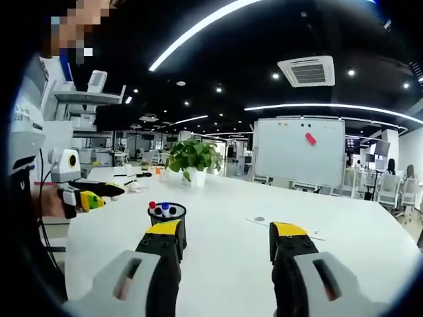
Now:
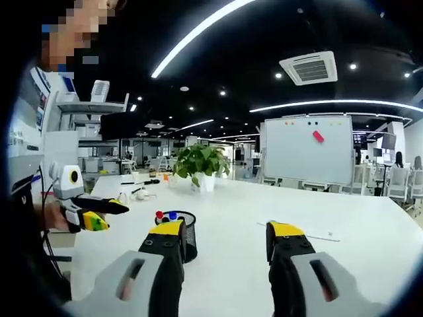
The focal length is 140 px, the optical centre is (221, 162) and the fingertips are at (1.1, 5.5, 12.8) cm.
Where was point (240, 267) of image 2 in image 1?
[231, 260]
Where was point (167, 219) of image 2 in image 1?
[160, 209]
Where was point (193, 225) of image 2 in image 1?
[183, 217]
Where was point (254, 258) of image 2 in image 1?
[246, 254]
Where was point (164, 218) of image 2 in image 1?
[156, 208]
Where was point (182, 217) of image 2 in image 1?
[174, 208]
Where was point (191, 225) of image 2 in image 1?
[181, 216]
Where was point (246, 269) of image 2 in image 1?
[236, 262]
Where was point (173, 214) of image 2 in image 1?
[165, 205]
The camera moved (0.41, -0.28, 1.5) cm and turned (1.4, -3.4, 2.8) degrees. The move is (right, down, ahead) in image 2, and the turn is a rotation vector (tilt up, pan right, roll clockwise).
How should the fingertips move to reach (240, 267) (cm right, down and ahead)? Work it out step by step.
Same point in image 1: (231, 260)
Lens distortion: too large to triangulate
Depth ~ 23.2 cm
Right of the camera ~ 4.1 cm
Down from the camera ~ 22.2 cm
Offset = (right, down, depth) - fingertips = (4.1, 22.2, 23.2) - (1.1, 5.5, 12.8) = (3.0, 16.7, 10.4) cm
Would the fingertips close on that exact spot? no
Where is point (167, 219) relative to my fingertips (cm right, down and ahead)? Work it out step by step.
Same point in image 1: (160, 209)
Lens distortion: too large to triangulate
Depth ~ 22.6 cm
Right of the camera ~ -9.8 cm
Down from the camera ~ 10.5 cm
Offset = (right, down, depth) - fingertips = (-9.8, 10.5, 22.6) - (1.1, 5.5, 12.8) = (-10.9, 5.0, 9.8) cm
Would the fingertips close on that exact spot? no
